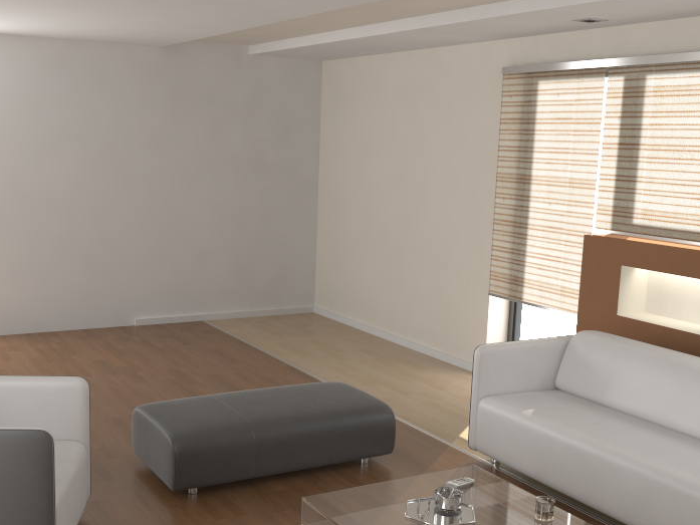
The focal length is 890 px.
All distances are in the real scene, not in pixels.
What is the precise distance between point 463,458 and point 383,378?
1.69 metres

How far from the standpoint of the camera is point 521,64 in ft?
21.0

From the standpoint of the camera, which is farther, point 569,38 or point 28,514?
point 569,38

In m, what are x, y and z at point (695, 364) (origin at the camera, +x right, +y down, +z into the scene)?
(1.74, 0.52, 4.52)

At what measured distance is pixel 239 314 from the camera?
8.68 meters

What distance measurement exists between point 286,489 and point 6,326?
412cm

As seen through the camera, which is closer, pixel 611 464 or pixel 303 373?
pixel 611 464

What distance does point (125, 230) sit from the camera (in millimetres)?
7999

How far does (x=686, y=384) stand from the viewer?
448 cm

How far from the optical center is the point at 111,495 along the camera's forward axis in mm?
4287

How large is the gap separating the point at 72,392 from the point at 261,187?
4919 millimetres

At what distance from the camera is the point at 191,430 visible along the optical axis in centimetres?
429

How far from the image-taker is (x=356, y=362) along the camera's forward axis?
23.3ft

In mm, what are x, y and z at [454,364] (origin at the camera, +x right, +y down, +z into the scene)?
(838, 824, 7154)

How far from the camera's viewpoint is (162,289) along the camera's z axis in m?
8.26

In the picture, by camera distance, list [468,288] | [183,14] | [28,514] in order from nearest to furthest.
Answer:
[28,514]
[183,14]
[468,288]

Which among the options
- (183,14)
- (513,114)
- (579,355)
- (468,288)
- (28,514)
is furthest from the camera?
(468,288)

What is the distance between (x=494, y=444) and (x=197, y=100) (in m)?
4.73

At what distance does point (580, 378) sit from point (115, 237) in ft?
15.0

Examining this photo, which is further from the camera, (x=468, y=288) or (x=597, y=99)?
(x=468, y=288)

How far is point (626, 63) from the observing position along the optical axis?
5560mm

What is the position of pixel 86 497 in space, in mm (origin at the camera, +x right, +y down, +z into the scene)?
(-1187, 1060, 3954)

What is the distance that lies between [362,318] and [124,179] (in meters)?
2.52
